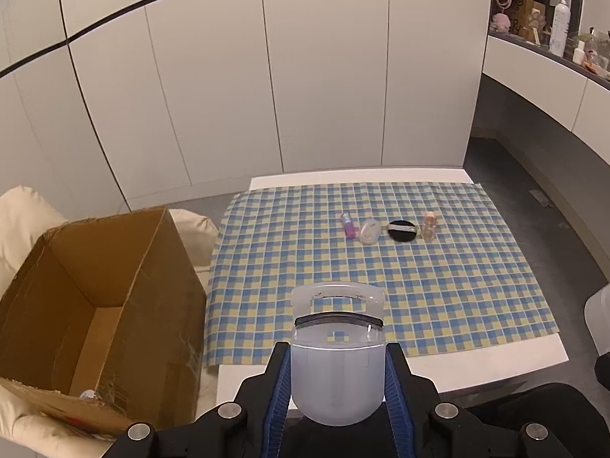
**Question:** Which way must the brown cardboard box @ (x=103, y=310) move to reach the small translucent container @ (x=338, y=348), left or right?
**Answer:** right

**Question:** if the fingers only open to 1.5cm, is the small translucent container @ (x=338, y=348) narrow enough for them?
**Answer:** nope

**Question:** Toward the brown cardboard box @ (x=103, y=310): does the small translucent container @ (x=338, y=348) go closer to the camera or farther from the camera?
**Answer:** farther

